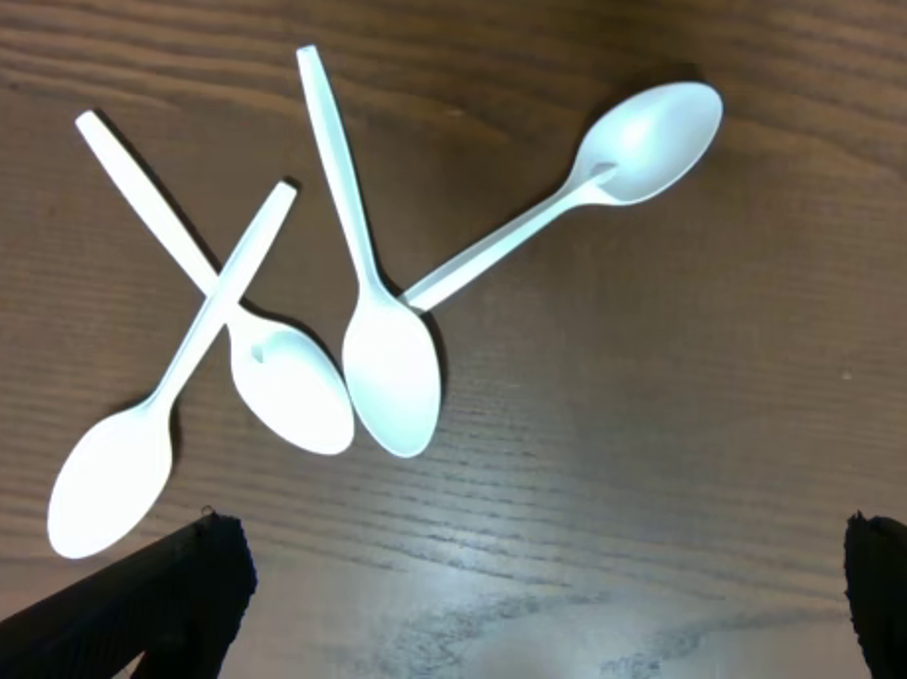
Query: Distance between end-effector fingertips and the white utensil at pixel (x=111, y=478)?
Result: 23.5 centimeters.
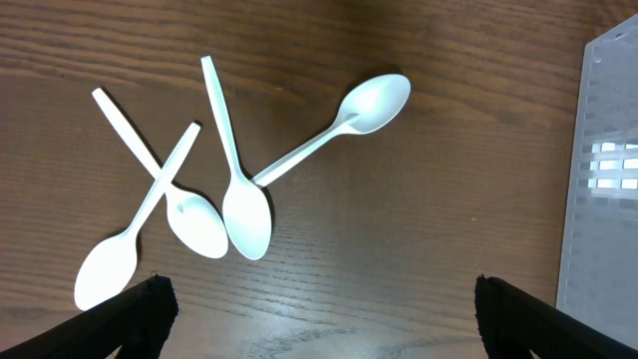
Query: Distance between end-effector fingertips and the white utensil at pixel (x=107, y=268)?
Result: 23.8 centimeters.
